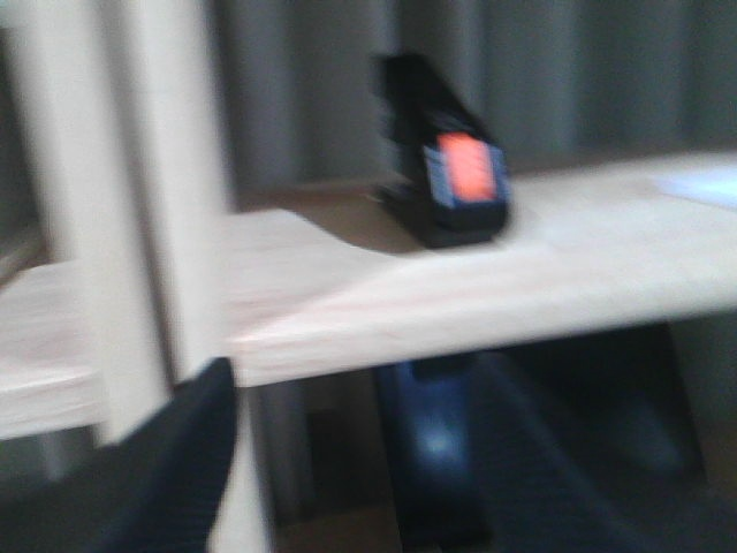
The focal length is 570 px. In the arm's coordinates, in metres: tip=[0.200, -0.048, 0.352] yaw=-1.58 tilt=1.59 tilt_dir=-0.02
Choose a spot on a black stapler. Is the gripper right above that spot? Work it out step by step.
Black stapler: at (454, 201)
Spot straight below the gripper: (366, 477)
Error right in the image ≈ 0.048 m
Error up in the image ≈ 0.147 m
Image right, in the arm's axes = (cos(yaw), sin(yaw)) = (cos(-1.58), sin(-1.58)) = (-0.009, -1.000)
Image up, in the arm's axes = (-sin(yaw), cos(yaw)) = (1.000, -0.009)
Move = error right * image right + error up * image up = 0.048 * (-0.009, -1.000) + 0.147 * (1.000, -0.009) = (0.147, -0.049) m
New position = tip + move = (0.200, -0.048) + (0.147, -0.049) = (0.347, -0.097) m
Length of the move = sqrt(0.147^2 + (-0.049)^2) = 0.155 m
Lined up (within 0.02 m)? 0.155 >= 0.02, so no
